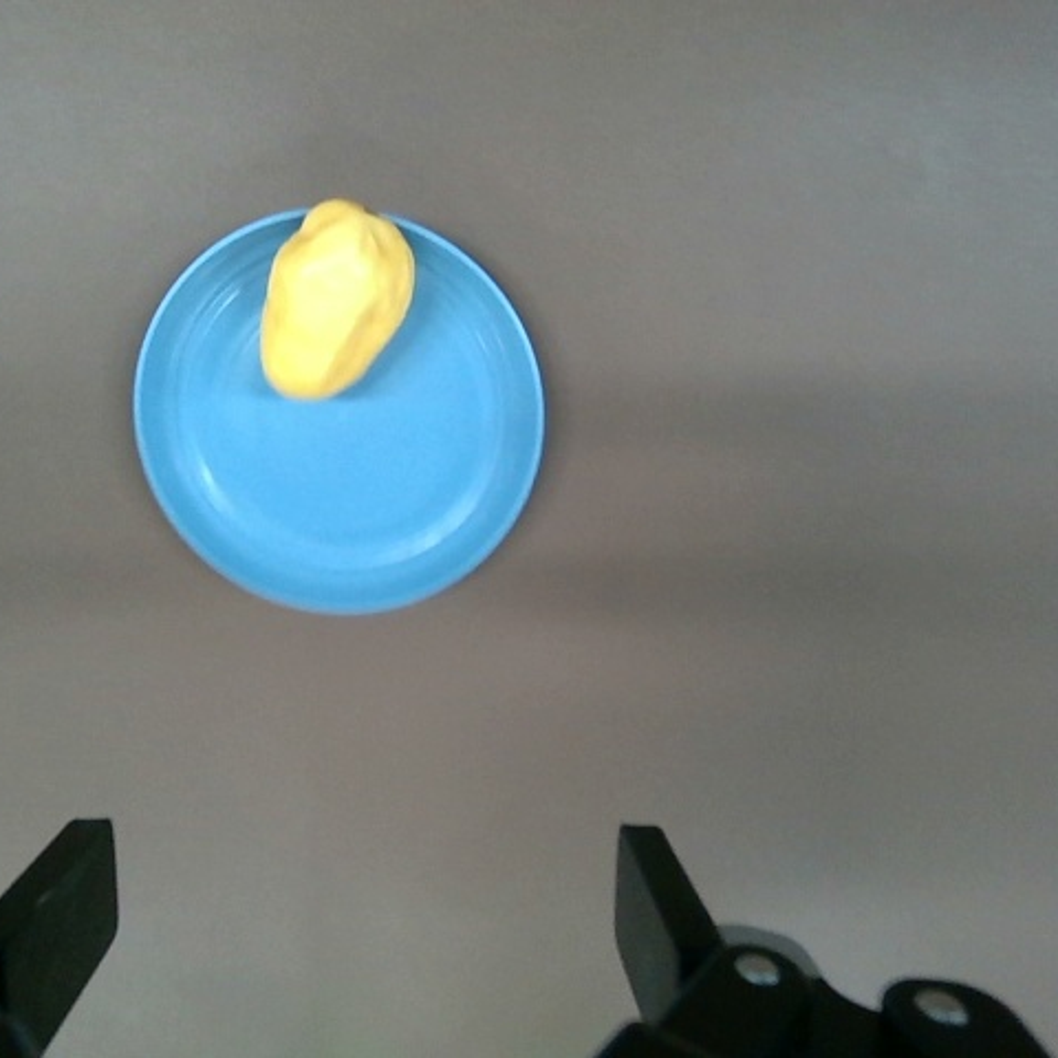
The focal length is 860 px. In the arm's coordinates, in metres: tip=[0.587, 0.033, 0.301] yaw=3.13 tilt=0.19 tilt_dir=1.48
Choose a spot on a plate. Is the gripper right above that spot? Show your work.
Plate: pixel (360, 501)
Spot straight below the gripper: (411, 480)
Error right in the picture ≈ -0.027 m
Error up in the picture ≈ -0.010 m
Picture right, in the arm's axes = (cos(yaw), sin(yaw)) = (cos(3.13), sin(3.13)) = (-1.000, 0.012)
Picture up, in the arm's axes = (-sin(yaw), cos(yaw)) = (-0.012, -1.000)
Move = error right × picture right + error up × picture up = -0.027 × (-1.000, 0.012) + (-0.010) × (-0.012, -1.000) = (0.027, 0.010) m
New position = tip + move = (0.587, 0.033) + (0.027, 0.010) = (0.614, 0.043) m
Length of the move = √(0.027² + 0.010²) = 0.029 m
Lined up (within 0.02 m)? 0.029 ≥ 0.02, so no
